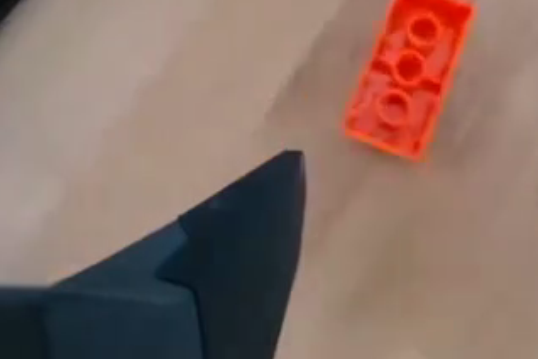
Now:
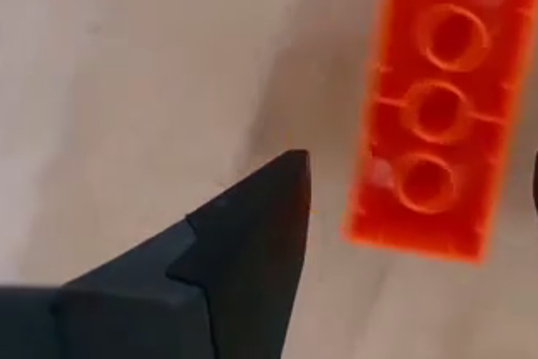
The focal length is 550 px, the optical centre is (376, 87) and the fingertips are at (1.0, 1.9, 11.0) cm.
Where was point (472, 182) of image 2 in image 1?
[418, 111]
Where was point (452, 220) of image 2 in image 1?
[402, 132]
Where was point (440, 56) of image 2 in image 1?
[415, 38]
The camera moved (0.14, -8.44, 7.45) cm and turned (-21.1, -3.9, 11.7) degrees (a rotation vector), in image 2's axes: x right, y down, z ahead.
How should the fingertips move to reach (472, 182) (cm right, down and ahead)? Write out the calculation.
In image 1: (418, 111)
Lens distortion: small
Without the rotation = (418, 111) rotated by (21.1, 3.9, -11.7) degrees = (442, -111)
Parallax in y = -111 - 182 = -293 px
Pixels from centre = -111 - 87 = -198 px
Depth = (focal length · move down - pixels from centre · move ahead) / parallax = (550 · (-8.44) - (-198) · 7.45) / (-293) = (-4642 - (-1475.1)) / (-293) = -3166.9 / (-293) = 10.8 cm
Right of the camera = (x - centre x) · depth / focal length = (472 - 376) · 10.8 / 550 = 1.9 cm
Down from the camera = (y - centre y) · depth / focal length = (182 - 87) · 10.8 / 550 = 1.9 cm
Offset = (right, down, depth) - fingertips = (1.9, 1.9, 10.8) - (1.0, 1.9, 11.0) = (0.9, 0.0, -0.2) cm
Between the fingers? yes
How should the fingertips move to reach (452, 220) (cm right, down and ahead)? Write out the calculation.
In image 1: (402, 132)
Lens distortion: small
Without the rotation = (402, 132) rotated by (21.1, 3.9, -11.7) degrees = (429, -85)
Parallax in y = -85 - 220 = -305 px
Pixels from centre = -85 - 87 = -172 px
Depth = (focal length · move down - pixels from centre · move ahead) / parallax = (550 · (-8.44) - (-172) · 7.45) / (-305) = (-4642 - (-1281.4)) / (-305) = -3360.6 / (-305) = 11.0 cm
Right of the camera = (x - centre x) · depth / focal length = (452 - 376) · 11.0 / 550 = 1.5 cm
Down from the camera = (y - centre y) · depth / focal length = (220 - 87) · 11.0 / 550 = 2.7 cm
Offset = (right, down, depth) - fingertips = (1.5, 2.7, 11.0) - (1.0, 1.9, 11.0) = (0.5, 0.8, 0.0) cm
Between the fingers? yes
